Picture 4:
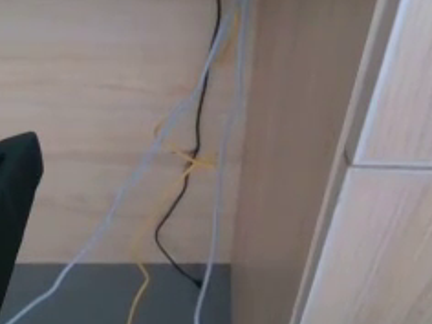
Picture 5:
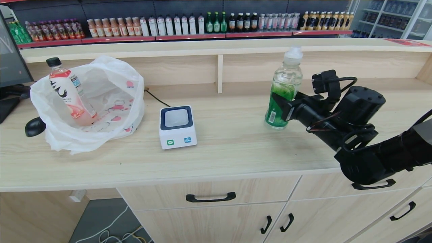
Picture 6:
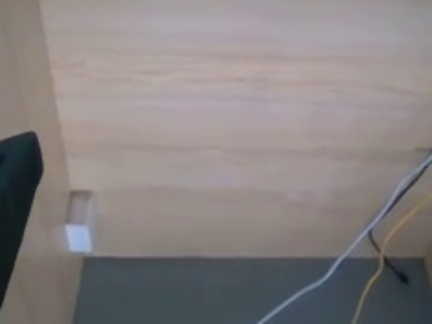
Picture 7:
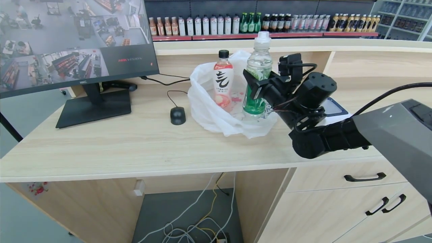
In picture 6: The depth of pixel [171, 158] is 116.1cm.
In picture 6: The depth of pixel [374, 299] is 132.5cm.
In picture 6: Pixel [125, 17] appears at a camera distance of 94.6cm.
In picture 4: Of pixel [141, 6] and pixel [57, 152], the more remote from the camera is pixel [57, 152].
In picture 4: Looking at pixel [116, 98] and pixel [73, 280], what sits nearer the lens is pixel [116, 98].
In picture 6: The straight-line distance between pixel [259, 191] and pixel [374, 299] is 36.3cm.
